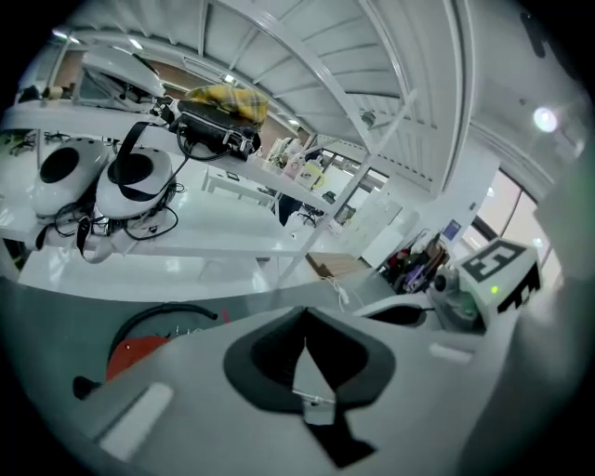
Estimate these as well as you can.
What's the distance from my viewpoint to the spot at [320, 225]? roughly 89.5 centimeters
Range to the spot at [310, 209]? roughly 398.4 centimeters
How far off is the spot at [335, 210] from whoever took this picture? roughly 85.0 centimeters
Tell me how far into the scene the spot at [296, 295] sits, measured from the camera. roughly 109.9 centimeters
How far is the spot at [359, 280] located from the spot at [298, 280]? roughly 100.0 centimeters
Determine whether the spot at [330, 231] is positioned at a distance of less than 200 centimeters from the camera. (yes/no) no
